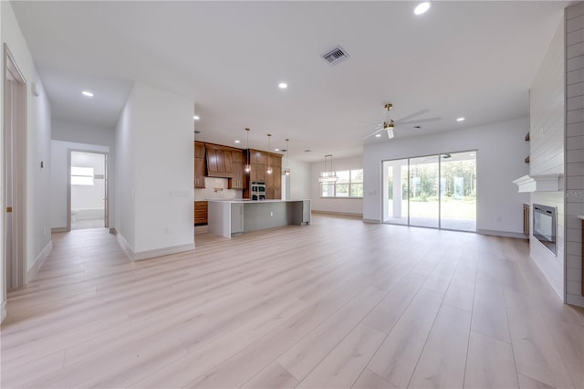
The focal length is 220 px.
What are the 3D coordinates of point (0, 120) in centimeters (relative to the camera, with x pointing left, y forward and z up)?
(250, 186, 64)

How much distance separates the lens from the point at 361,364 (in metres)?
1.35

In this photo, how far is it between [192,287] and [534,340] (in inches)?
121

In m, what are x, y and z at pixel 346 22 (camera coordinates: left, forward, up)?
(-0.57, 2.26, 1.80)

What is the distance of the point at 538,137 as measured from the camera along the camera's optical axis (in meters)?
3.10

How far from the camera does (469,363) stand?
1.36 meters

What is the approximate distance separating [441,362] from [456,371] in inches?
3.2

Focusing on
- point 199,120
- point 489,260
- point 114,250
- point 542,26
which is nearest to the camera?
point 542,26

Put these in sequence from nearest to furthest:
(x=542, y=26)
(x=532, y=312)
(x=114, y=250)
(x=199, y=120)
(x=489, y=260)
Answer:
(x=532, y=312)
(x=542, y=26)
(x=489, y=260)
(x=114, y=250)
(x=199, y=120)

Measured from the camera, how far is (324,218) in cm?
927

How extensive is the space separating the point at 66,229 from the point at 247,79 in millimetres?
6756

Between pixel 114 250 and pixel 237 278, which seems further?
pixel 114 250

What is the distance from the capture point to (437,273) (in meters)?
2.91

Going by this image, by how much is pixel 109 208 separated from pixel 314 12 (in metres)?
7.00

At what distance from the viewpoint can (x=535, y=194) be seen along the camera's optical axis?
10.7ft

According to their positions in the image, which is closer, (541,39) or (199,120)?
(541,39)

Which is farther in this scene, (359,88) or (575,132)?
(359,88)

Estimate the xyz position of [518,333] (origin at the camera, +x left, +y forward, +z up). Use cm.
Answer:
(-175, 167, -107)

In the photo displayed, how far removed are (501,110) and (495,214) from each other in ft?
8.33

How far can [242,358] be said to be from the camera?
1403mm

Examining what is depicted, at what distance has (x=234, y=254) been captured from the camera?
3.85m

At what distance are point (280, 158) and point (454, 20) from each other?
318 inches

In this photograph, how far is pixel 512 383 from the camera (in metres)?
1.23
